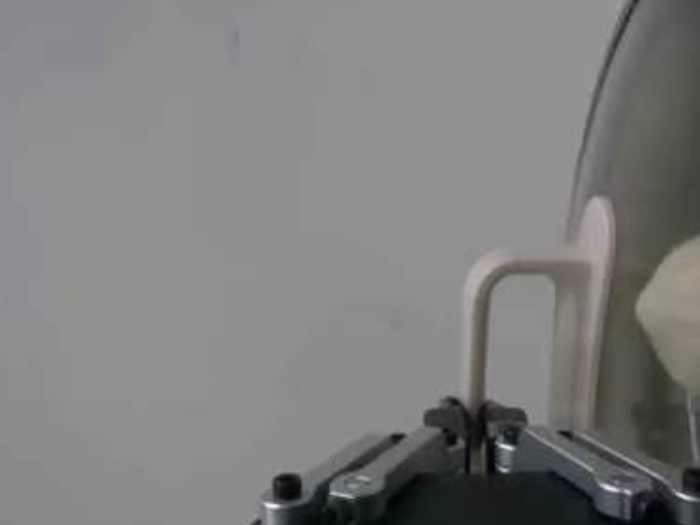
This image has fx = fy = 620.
The camera sees the spot at pixel <501, 140> at a depth of fifty centimetres.
The camera sees the spot at pixel <501, 175> at a depth of fifty centimetres.
The camera sees the spot at pixel <170, 324> at a depth of fifty-six centimetres.
The camera sees the spot at pixel <356, 388> at a depth of fifty-five centimetres.
The camera sees the spot at pixel <49, 371> at a depth of fifty-nine centimetres.
The camera sees the spot at pixel <512, 57> at a depth of forty-nine centimetres.
